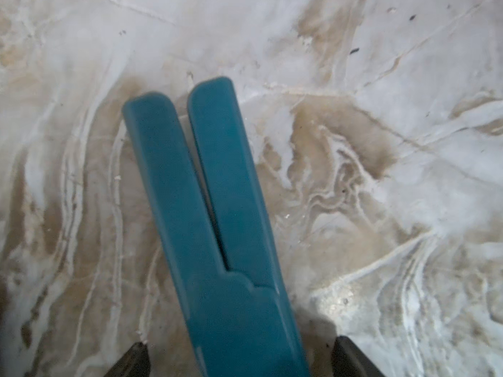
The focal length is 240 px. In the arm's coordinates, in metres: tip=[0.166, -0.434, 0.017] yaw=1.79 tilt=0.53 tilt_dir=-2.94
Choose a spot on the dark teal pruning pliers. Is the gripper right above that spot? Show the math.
Dark teal pruning pliers: pixel (221, 256)
Spot straight below the gripper: (235, 353)
Error right in the picture ≈ -0.004 m
Error up in the picture ≈ 0.038 m
Picture right, in the arm's axes = (cos(yaw), sin(yaw)) = (cos(1.79), sin(1.79)) = (-0.217, 0.976)
Picture up, in the arm's axes = (-sin(yaw), cos(yaw)) = (-0.976, -0.217)
Move = error right × picture right + error up × picture up = -0.004 × (-0.217, 0.976) + 0.038 × (-0.976, -0.217) = (-0.036, -0.012) m
Target = tip + move = (0.166, -0.434) + (-0.036, -0.012) = (0.130, -0.446) m
Length of the move = √((-0.036)² + (-0.012)²) = 0.038 m
Lined up (within 0.02 m)? 0.038 ≥ 0.02, so no
